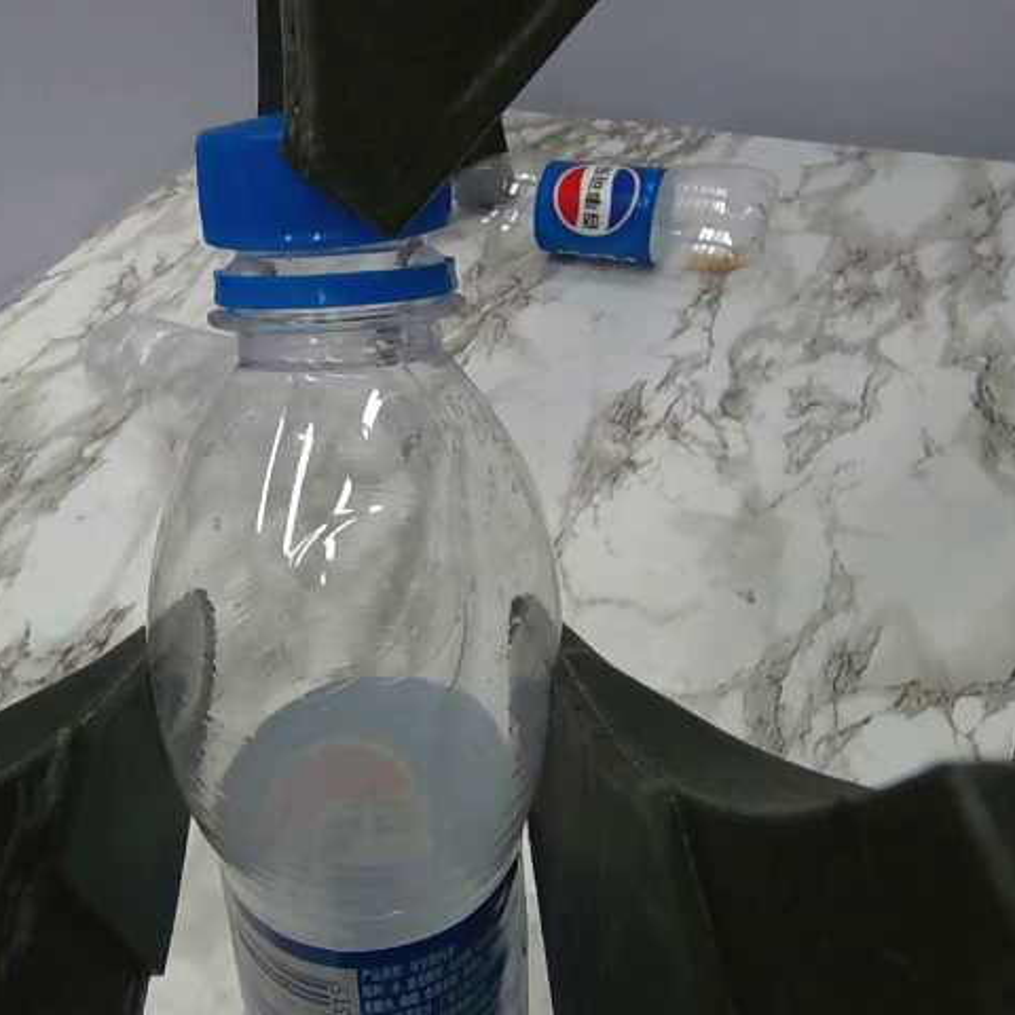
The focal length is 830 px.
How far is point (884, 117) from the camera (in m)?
0.612
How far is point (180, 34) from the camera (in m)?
0.727
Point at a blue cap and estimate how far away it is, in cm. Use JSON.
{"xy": [259, 206], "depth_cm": 8.9}
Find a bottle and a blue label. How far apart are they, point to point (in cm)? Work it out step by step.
Bottle: at (681, 216), depth: about 51.0 cm
Blue label: at (593, 210), depth: about 51.3 cm
Gap across the image: about 5.5 cm
Depth gap = 51.3 - 51.0 = 0.3 cm
Distance = sqrt(gap across the image^2 + depth gap^2) = sqrt(5.5^2 + 0.3^2) = 5.5 cm
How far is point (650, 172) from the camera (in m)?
0.506
